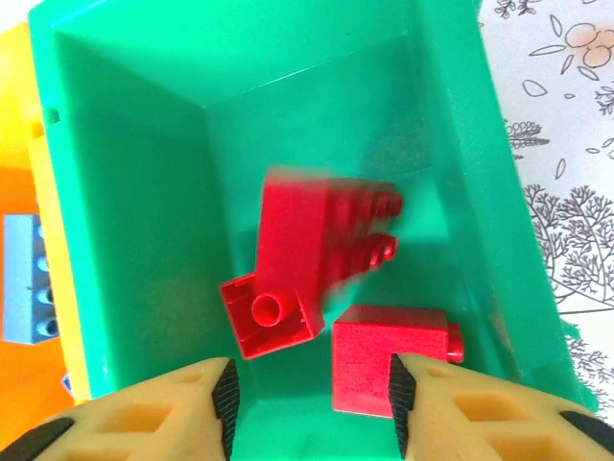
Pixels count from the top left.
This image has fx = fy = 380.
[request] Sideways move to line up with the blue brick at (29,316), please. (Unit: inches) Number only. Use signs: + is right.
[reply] -5
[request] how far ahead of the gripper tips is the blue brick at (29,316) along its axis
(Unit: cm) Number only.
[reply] 8
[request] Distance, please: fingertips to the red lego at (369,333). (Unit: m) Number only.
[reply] 0.04
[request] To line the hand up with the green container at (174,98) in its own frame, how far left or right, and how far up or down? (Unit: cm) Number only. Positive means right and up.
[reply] (-6, 6)
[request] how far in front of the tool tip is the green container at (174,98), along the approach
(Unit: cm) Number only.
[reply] 10
